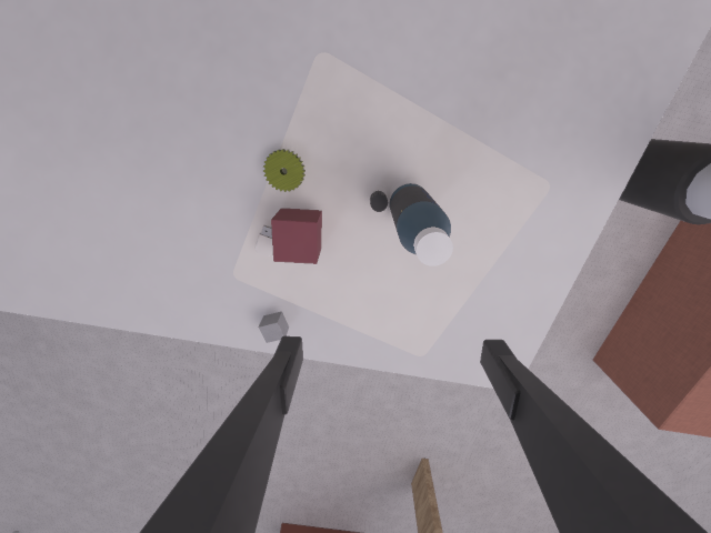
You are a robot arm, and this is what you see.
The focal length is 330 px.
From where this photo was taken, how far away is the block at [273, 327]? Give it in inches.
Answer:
17.9 in.
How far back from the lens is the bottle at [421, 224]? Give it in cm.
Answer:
28.5 cm.
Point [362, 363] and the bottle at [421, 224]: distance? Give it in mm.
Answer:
303 mm.
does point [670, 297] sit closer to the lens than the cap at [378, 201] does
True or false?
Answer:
False.
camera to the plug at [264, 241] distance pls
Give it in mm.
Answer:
422 mm.
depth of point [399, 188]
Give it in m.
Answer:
0.394 m.
